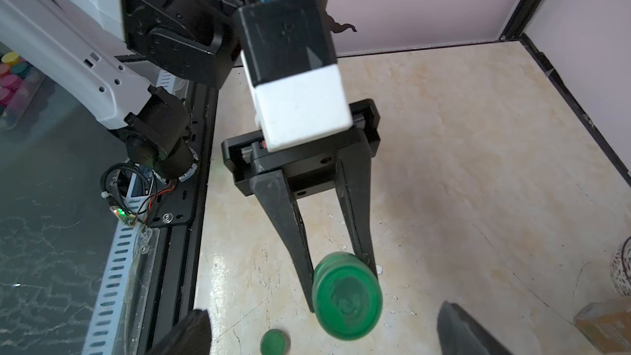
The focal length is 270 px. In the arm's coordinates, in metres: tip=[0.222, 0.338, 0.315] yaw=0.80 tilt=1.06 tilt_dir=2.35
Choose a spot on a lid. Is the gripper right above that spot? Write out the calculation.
Lid: at (346, 302)
Spot straight below the gripper: (322, 332)
Gap right in the picture ≈ 0.011 m
Gap up in the picture ≈ 0.011 m
Picture right, in the arm's axes = (cos(yaw), sin(yaw)) = (cos(0.80), sin(0.80)) = (0.697, 0.717)
Picture up, in the arm's axes = (-sin(yaw), cos(yaw)) = (-0.717, 0.697)
Move = gap right × picture right + gap up × picture up = 0.011 × (0.697, 0.717) + 0.011 × (-0.717, 0.697) = (0.000, 0.016) m
New position = tip + move = (0.222, 0.338) + (0.000, 0.016) = (0.222, 0.354) m
Distance to move = √(0.000² + 0.016²) = 0.016 m
Lined up (within 0.02 m)? 0.016 < 0.02, so yes
